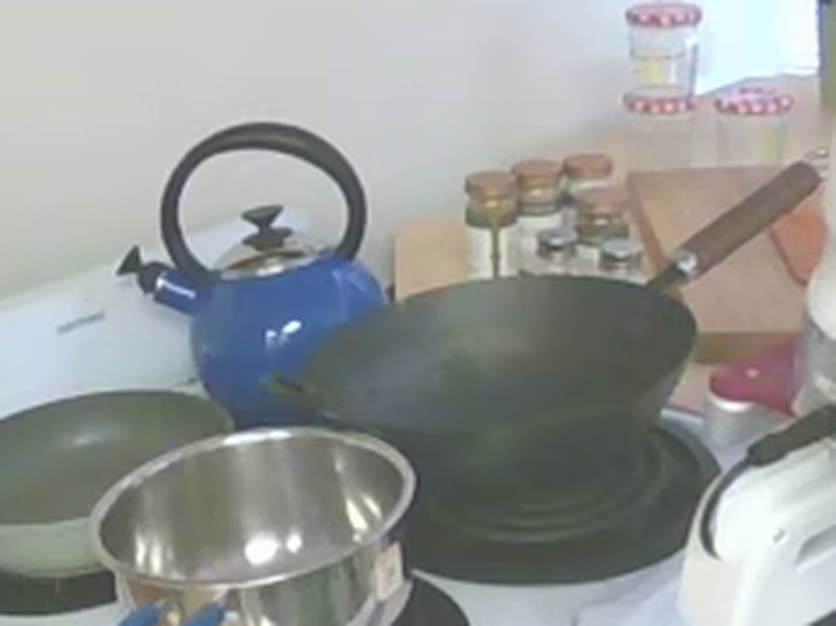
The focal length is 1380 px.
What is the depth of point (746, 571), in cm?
52.7
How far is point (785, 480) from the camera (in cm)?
52.8
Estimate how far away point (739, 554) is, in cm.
52.6
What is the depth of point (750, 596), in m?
0.53
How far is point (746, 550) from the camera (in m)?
0.52
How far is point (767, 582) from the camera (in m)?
0.54
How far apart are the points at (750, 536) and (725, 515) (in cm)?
1.2
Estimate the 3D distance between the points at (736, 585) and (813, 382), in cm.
8.5
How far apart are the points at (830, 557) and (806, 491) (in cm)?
4.7
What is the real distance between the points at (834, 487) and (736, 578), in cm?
5.2
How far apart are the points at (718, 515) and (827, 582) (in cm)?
7.3
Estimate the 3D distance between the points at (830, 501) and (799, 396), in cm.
4.5
